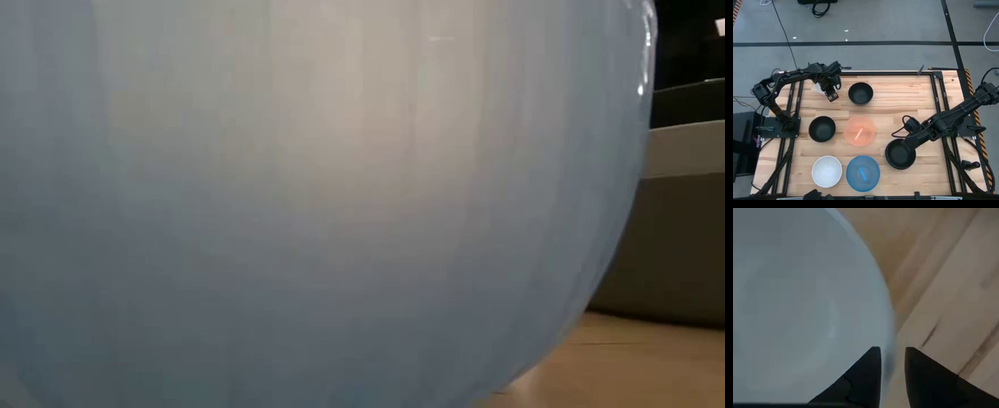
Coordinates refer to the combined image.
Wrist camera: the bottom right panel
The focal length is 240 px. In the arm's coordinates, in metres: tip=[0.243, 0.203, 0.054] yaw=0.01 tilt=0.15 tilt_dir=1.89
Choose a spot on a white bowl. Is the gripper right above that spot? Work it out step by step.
White bowl: pixel (750, 295)
Spot straight below the gripper: (893, 326)
Gap right in the image ≈ -0.105 m
Gap up in the image ≈ 0.024 m
Image right, in the arm's axes = (cos(yaw), sin(yaw)) = (cos(0.01), sin(0.01)) = (1.000, 0.010)
Image up, in the arm's axes = (-sin(yaw), cos(yaw)) = (-0.010, 1.000)
Move = gap right × image right + gap up × image up = -0.105 × (1.000, 0.010) + 0.024 × (-0.010, 1.000) = (-0.105, 0.023) m
Goal = tip + move = (0.243, 0.203) + (-0.105, 0.023) = (0.138, 0.226) m
Length of the move = √((-0.105)² + 0.023²) = 0.107 m
Lined up (within 0.02 m)? 0.107 ≥ 0.02, so no
